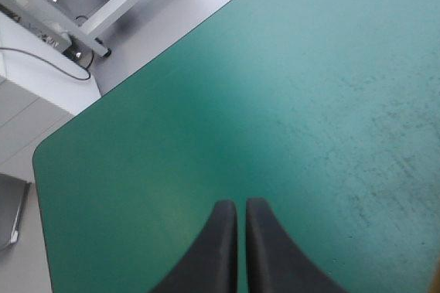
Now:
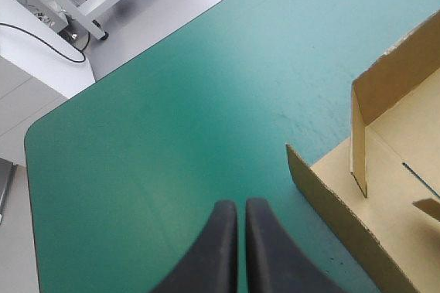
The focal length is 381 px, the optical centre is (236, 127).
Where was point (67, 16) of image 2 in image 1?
[70, 36]
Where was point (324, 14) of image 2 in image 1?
[314, 21]
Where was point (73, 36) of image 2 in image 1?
[77, 55]
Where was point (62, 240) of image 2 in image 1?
[73, 253]
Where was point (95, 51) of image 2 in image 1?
[99, 68]
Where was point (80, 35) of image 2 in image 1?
[83, 54]
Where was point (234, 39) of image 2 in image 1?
[229, 49]
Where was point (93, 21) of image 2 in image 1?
[95, 39]
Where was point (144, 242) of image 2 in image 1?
[152, 251]
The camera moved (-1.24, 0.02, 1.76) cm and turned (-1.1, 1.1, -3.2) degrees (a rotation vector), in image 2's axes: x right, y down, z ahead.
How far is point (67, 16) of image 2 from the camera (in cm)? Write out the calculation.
In image 1: (70, 36)
Lens distortion: small
With the camera's turn undone = (70, 36) rotated by (1.1, -1.1, 3.2) degrees = (66, 18)
Shift in y = 18 - 16 = 2 px, too small to triangulate
Depth ≈ 208.5 cm
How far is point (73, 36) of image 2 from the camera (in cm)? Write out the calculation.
In image 1: (77, 55)
Lens distortion: small
With the camera's turn undone = (77, 55) rotated by (1.1, -1.1, 3.2) degrees = (72, 38)
Shift in y = 38 - 36 = 2 px, too small to triangulate
Depth ≈ 203.7 cm
